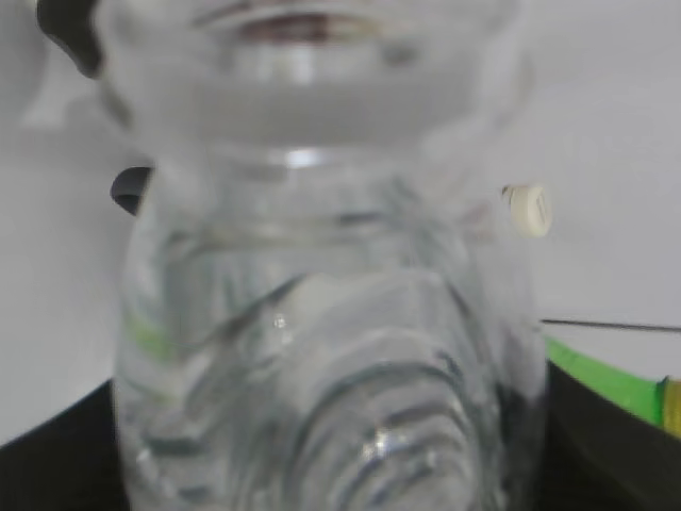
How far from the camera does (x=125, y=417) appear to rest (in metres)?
0.076

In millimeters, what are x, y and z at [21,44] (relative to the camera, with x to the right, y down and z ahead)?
(-153, -92, 251)

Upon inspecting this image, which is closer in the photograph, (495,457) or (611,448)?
(611,448)

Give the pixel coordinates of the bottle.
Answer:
(318, 318)

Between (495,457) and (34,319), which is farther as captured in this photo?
(34,319)

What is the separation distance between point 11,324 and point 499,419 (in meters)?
0.231

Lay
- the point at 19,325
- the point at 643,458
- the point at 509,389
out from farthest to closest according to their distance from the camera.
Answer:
the point at 19,325
the point at 509,389
the point at 643,458

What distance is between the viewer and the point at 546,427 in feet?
0.239

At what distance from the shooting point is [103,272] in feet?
0.889

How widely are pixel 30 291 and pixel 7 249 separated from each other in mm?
21

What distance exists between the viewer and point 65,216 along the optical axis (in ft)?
0.852

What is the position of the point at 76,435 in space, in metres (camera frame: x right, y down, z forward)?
(-0.036, 0.027, 0.071)

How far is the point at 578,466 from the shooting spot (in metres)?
0.064

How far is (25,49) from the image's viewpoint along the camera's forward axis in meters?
0.252

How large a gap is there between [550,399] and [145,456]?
0.061 metres

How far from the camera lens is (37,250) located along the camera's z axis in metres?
0.250

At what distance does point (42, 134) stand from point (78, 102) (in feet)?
0.083

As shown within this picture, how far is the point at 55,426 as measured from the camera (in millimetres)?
74
